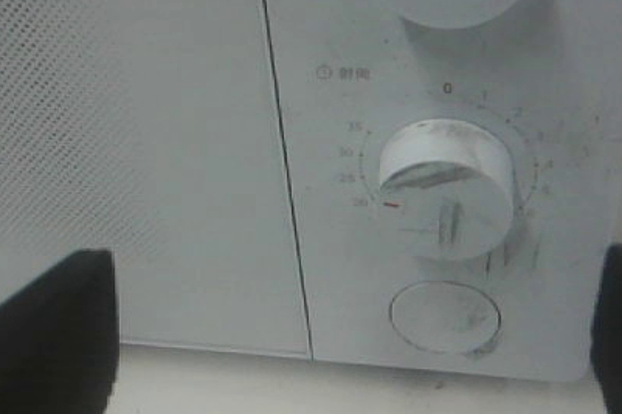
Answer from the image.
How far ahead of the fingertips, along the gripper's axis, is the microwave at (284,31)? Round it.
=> 9cm
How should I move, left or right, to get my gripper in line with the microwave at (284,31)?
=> left
